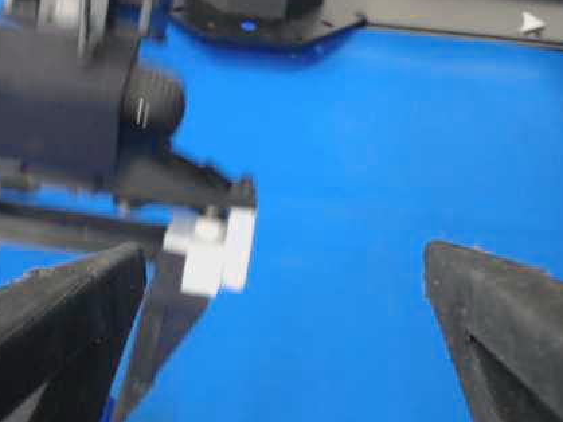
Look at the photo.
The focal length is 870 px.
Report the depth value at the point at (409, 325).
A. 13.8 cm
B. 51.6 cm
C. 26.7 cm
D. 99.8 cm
B
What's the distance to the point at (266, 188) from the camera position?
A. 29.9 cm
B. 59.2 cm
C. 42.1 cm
B
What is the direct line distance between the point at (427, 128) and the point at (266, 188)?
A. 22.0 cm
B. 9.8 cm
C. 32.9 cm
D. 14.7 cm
D
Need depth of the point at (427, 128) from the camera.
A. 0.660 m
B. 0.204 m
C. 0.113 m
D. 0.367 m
A
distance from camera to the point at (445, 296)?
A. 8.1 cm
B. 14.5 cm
B
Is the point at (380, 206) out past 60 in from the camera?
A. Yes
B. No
B
